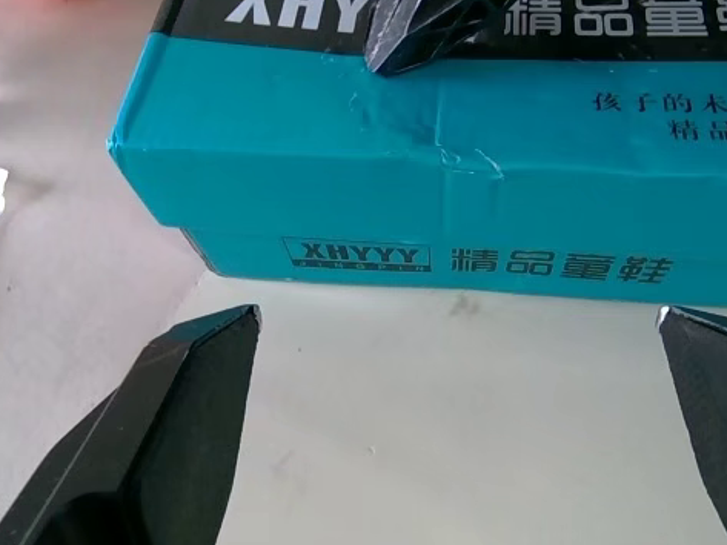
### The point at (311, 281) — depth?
Roughly 0.236 m

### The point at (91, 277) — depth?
Roughly 0.256 m

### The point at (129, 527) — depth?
Roughly 0.062 m

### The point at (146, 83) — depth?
Roughly 0.183 m

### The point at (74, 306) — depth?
Roughly 0.251 m

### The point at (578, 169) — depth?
Roughly 0.152 m

